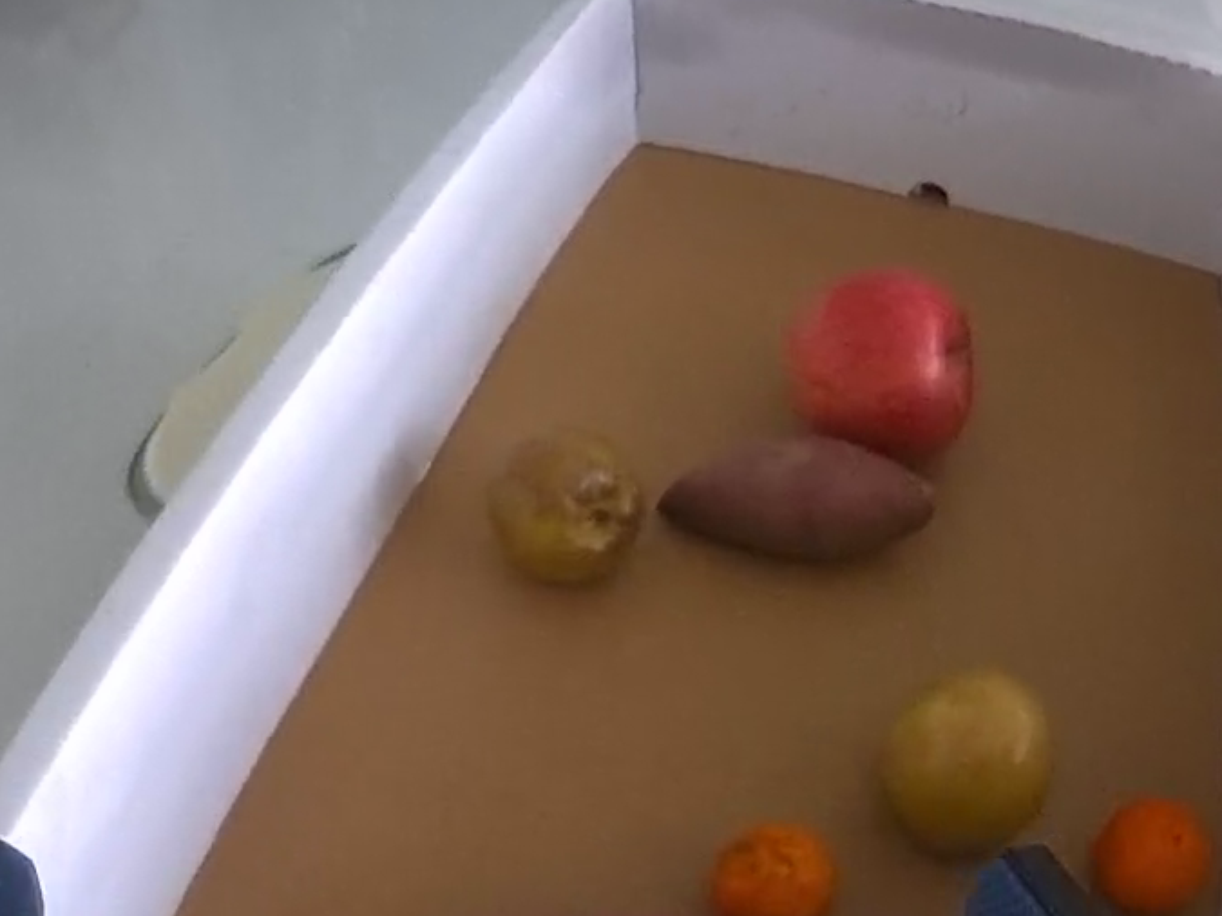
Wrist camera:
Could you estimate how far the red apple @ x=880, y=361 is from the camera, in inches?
13.3 in
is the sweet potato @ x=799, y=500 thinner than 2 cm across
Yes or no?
no
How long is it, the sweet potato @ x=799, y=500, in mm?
86 mm
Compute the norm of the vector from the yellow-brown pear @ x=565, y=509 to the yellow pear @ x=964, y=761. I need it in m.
0.143 m
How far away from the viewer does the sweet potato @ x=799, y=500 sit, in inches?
13.3 in
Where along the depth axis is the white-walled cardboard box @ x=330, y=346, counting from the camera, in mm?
304 mm
